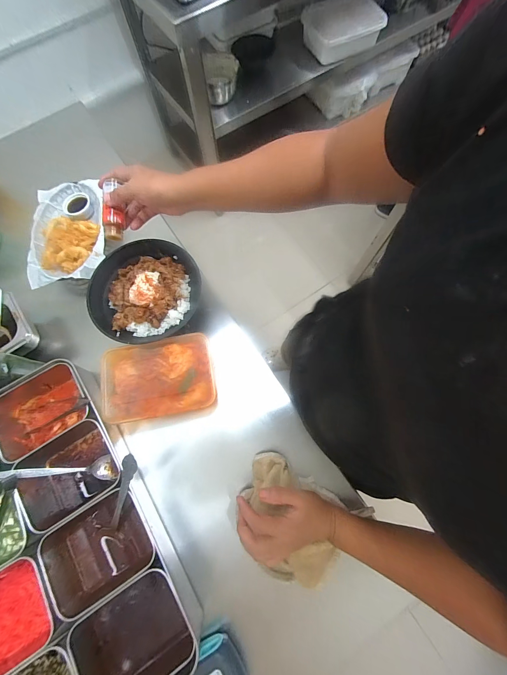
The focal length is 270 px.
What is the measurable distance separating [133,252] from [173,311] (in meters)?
0.12

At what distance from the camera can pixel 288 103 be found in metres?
1.21

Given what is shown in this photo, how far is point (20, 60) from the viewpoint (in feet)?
3.56

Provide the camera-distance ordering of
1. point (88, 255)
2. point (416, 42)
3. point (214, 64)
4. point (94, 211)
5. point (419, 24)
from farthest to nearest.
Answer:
point (416, 42)
point (419, 24)
point (214, 64)
point (94, 211)
point (88, 255)

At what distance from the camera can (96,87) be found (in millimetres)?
1231

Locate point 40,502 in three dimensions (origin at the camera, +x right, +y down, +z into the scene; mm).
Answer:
(-306, 238, 393)

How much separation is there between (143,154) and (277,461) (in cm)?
161.1

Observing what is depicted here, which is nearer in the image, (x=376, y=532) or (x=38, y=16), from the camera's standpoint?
(x=376, y=532)

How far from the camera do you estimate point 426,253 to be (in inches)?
6.76

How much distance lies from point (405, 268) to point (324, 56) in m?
1.46

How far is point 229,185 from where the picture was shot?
34.5 cm

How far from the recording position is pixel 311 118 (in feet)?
4.55

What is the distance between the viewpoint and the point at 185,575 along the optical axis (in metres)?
0.37

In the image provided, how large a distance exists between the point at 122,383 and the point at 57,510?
0.20 metres

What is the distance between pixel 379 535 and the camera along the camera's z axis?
33.3 centimetres

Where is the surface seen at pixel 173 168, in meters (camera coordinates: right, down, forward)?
(-0.438, -0.927, 1.496)

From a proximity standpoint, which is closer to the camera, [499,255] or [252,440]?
[499,255]

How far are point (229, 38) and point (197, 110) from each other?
409 millimetres

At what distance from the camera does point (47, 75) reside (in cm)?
115.1

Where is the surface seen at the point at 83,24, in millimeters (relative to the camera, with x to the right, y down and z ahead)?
(-660, -1213, 1060)

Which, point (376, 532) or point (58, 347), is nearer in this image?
point (376, 532)

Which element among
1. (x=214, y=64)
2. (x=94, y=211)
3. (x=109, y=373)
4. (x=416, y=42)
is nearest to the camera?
(x=109, y=373)

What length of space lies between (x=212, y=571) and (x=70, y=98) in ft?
6.00
